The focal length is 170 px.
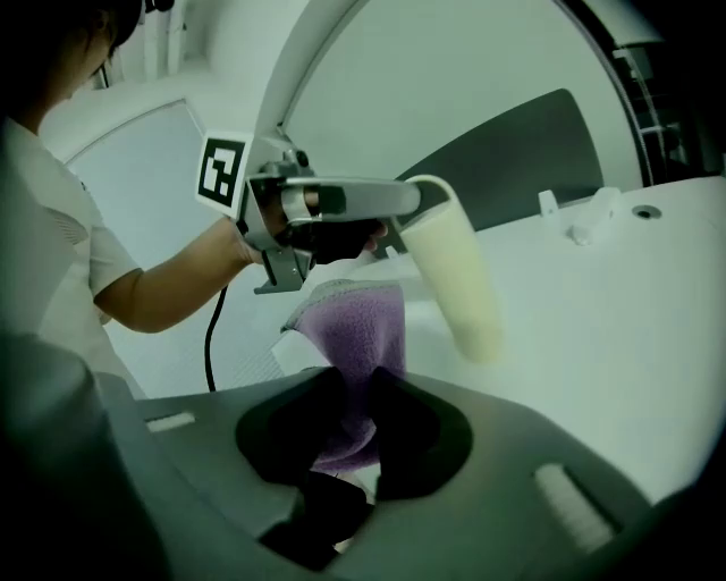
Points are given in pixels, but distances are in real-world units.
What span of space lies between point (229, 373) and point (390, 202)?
3.738 ft

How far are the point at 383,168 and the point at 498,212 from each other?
51.9 cm

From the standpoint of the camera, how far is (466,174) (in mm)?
361

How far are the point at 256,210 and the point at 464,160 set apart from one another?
1.610 ft

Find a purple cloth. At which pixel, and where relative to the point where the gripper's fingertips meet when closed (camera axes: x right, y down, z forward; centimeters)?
[357, 325], offset (0.6, -3.0, -0.4)

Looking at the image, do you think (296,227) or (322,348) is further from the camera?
(296,227)

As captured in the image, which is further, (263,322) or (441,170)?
(263,322)

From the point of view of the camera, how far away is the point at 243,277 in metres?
0.793

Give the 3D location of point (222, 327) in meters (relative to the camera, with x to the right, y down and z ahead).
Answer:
(-0.699, 0.207, 0.732)

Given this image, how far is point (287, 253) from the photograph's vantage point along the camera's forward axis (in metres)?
0.141

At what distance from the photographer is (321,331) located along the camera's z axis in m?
0.105

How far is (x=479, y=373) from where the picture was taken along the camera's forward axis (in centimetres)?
19.9

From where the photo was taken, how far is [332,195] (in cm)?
10.9

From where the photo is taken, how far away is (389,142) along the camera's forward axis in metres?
0.581

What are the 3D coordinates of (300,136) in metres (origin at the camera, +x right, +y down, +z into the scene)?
(-0.355, -0.889, 0.799)

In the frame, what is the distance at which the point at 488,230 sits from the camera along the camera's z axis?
41.4 centimetres

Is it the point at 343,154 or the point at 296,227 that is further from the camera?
the point at 343,154

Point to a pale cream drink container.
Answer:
(454, 285)

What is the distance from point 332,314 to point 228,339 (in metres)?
0.980
